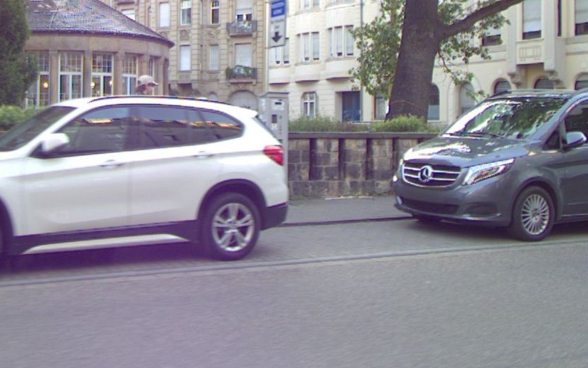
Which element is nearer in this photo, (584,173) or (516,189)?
(516,189)

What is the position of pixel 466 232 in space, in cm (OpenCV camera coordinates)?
(204, 54, 934)

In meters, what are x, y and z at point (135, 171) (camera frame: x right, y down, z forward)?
(-1.50, -0.10, 6.53)

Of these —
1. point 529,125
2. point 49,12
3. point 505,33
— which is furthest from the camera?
point 505,33

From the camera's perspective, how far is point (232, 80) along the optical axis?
57442mm

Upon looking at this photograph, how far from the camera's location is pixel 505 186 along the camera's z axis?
917cm

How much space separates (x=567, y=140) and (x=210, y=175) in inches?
196

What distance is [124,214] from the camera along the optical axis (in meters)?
6.52

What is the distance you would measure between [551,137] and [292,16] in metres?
43.7

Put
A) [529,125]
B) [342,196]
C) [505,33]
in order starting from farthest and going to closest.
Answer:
[505,33] → [342,196] → [529,125]

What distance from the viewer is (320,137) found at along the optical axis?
41.0ft

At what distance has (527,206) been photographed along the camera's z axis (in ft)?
30.8

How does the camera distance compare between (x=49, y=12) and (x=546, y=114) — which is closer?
(x=546, y=114)

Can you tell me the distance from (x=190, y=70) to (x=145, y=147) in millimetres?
52121

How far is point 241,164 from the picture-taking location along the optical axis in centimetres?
725

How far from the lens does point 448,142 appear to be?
972 centimetres

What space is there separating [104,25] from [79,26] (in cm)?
121

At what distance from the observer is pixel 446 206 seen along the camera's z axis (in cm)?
938

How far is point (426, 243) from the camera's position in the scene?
8.46m

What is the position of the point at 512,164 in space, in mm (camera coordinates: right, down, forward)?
(2564, -263, 9212)

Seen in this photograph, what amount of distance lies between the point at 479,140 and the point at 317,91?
4133cm

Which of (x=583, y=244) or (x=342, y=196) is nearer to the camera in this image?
(x=583, y=244)

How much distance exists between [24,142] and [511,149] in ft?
19.6
